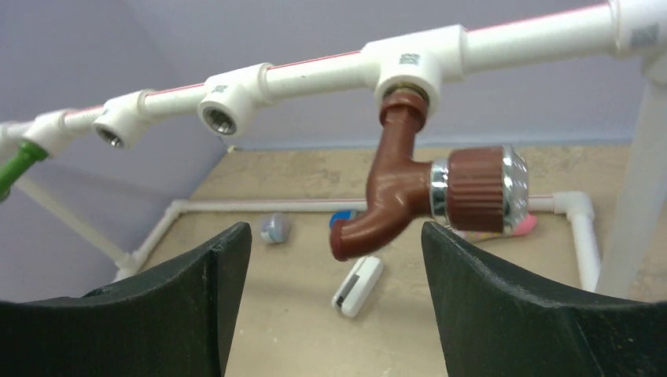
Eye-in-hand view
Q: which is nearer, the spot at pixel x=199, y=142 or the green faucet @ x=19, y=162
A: Going with the green faucet @ x=19, y=162.
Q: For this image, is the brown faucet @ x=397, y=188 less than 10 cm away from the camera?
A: No.
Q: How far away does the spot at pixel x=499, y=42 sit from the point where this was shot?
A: About 19.0 cm from the camera.
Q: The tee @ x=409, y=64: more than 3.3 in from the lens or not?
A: Yes.
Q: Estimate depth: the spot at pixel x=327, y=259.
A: 62.2 cm, roughly.
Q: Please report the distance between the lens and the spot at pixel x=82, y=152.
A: It's roughly 74.0 cm from the lens.
